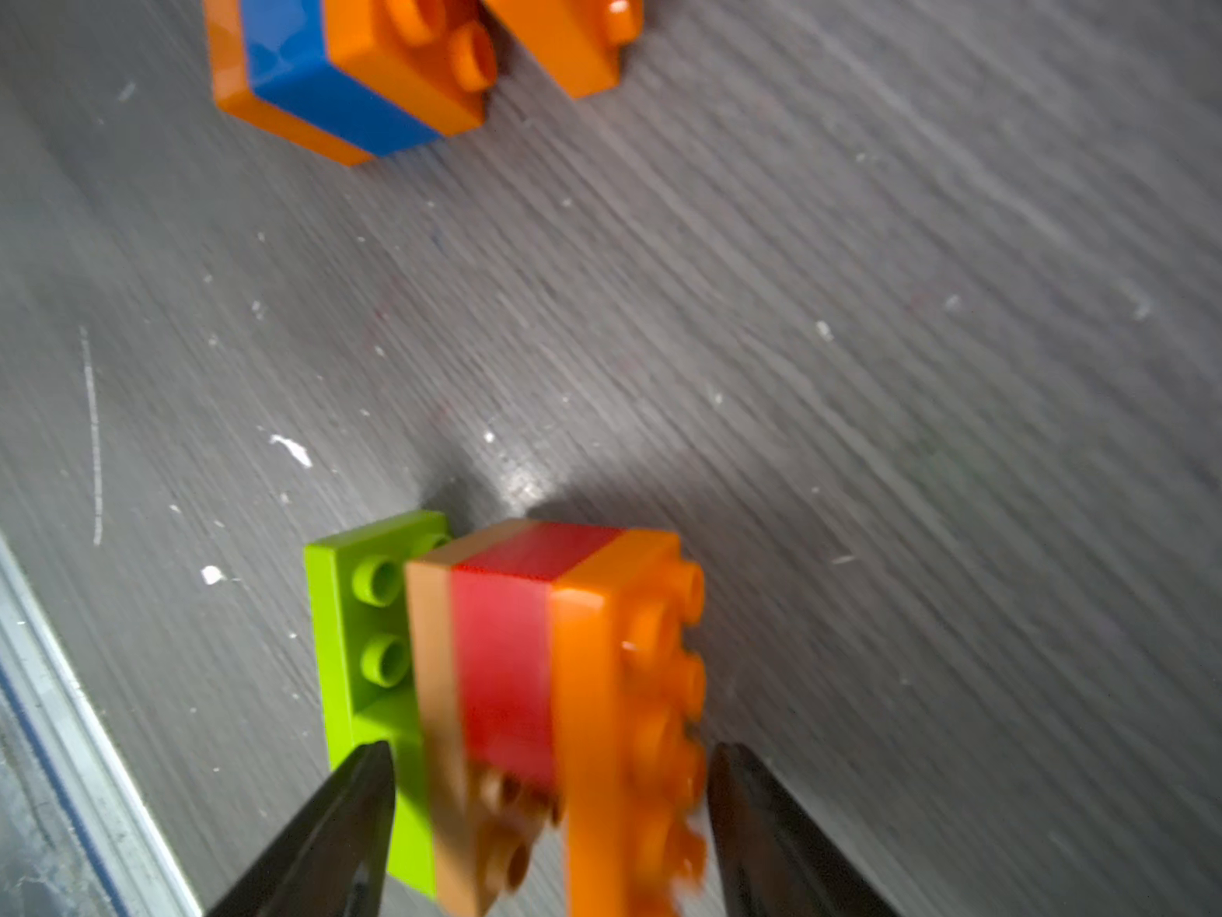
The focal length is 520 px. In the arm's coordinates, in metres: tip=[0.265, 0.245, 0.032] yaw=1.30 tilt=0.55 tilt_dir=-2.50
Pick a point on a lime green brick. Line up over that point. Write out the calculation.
Lime green brick: pixel (357, 581)
Spot straight below the gripper: (571, 767)
Offset right in the image ≈ -0.042 m
Offset up in the image ≈ 0.029 m
Image right, in the arm's axes = (cos(yaw), sin(yaw)) = (cos(1.30), sin(1.30)) = (0.267, 0.964)
Image up, in the arm's axes = (-sin(yaw), cos(yaw)) = (-0.964, 0.267)
Move = offset right * image right + offset up * image up = -0.042 * (0.267, 0.964) + 0.029 * (-0.964, 0.267) = (-0.039, -0.033) m
Target = tip + move = (0.265, 0.245) + (-0.039, -0.033) = (0.226, 0.212) m
Distance to move = sqrt((-0.039)^2 + (-0.033)^2) = 0.051 m
Already lined up (within 0.02 m)? 0.051 >= 0.02, so no
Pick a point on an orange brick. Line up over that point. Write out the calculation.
Orange brick: pixel (626, 678)
Spot straight below the gripper: (571, 767)
Offset right in the image ≈ 0.014 m
Offset up in the image ≈ 0.026 m
Image right, in the arm's axes = (cos(yaw), sin(yaw)) = (cos(1.30), sin(1.30)) = (0.267, 0.964)
Image up, in the arm's axes = (-sin(yaw), cos(yaw)) = (-0.964, 0.267)
Move = offset right * image right + offset up * image up = 0.014 * (0.267, 0.964) + 0.026 * (-0.964, 0.267) = (-0.021, 0.020) m
Target = tip + move = (0.265, 0.245) + (-0.021, 0.020) = (0.244, 0.265) m
Distance to move = sqrt((-0.021)^2 + 0.020^2) = 0.029 m
Already lined up (within 0.02 m)? 0.029 >= 0.02, so no
